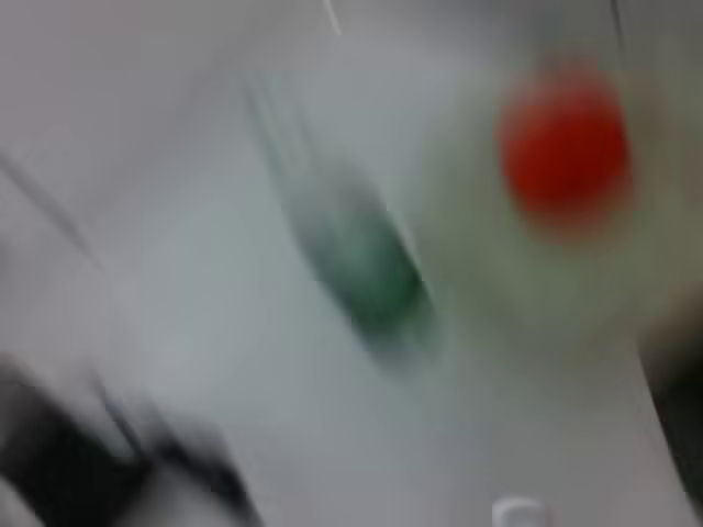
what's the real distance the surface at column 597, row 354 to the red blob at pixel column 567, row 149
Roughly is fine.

139 millimetres.

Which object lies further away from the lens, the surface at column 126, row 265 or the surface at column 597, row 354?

The surface at column 126, row 265.

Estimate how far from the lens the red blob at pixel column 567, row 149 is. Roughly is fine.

440 millimetres.

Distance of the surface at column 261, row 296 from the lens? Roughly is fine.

536 millimetres.

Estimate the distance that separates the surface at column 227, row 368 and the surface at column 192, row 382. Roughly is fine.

33 millimetres.

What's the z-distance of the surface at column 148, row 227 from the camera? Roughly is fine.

660 millimetres.

